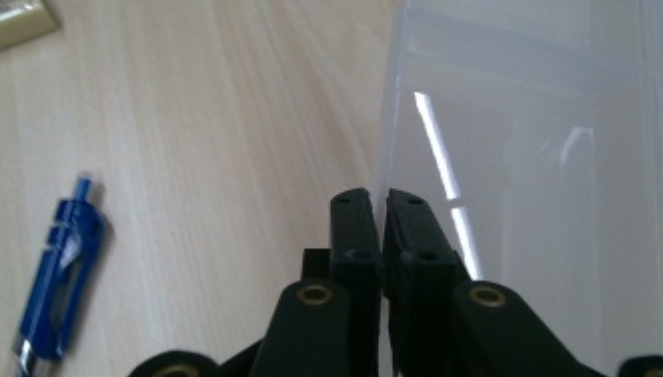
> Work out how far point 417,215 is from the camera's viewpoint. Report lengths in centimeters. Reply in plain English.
From the viewpoint of this photo, point 417,215 is 7.4 cm away.
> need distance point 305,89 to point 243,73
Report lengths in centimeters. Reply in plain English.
The direct distance between point 305,89 and point 243,73 works out to 2.7 cm.
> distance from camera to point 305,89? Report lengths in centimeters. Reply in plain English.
Relative to the camera, point 305,89 sits at a depth of 18.4 cm.
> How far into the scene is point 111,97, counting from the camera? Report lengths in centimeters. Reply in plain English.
The distance between the lens and point 111,97 is 17.1 cm.
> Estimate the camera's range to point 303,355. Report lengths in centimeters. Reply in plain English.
Measured from the camera, point 303,355 is 6.3 cm away.
